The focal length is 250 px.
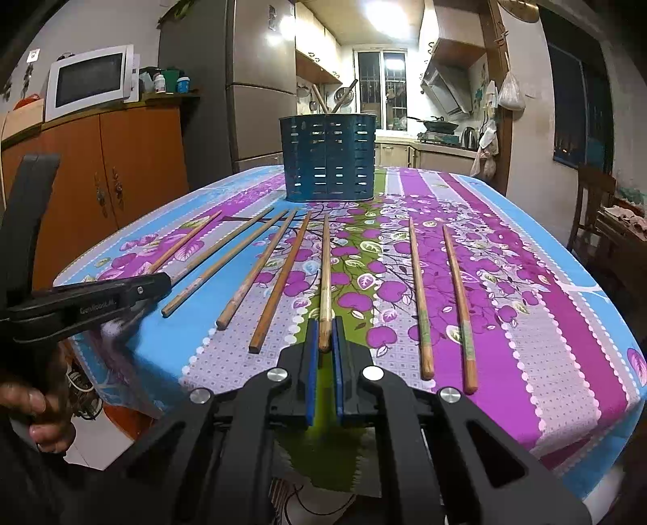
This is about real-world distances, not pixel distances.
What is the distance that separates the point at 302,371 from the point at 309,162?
1.120ft

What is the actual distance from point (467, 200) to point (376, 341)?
1.334 feet

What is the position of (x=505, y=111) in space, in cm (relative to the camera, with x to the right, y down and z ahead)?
(109.1, -94.2, 97.7)

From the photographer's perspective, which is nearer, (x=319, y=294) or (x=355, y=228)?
(x=319, y=294)

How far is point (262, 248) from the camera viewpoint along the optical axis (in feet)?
0.835

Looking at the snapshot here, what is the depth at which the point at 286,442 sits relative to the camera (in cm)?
9.5

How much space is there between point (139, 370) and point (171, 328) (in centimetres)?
4.2

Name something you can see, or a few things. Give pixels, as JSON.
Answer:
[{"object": "microwave", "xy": [89, 80]}, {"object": "orange cabinet", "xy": [113, 177]}]

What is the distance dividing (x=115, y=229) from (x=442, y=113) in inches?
143.61

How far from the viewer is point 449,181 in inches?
22.27

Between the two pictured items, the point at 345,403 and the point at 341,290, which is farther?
the point at 341,290

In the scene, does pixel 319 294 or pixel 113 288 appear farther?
pixel 319 294

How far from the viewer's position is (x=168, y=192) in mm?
881

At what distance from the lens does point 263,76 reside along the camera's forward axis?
35.59 inches

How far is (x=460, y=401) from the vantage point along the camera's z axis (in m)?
0.062

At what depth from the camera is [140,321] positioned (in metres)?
0.156

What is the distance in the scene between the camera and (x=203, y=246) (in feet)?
0.876

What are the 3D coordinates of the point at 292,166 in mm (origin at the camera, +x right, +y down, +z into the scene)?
(-51, -160, 370)
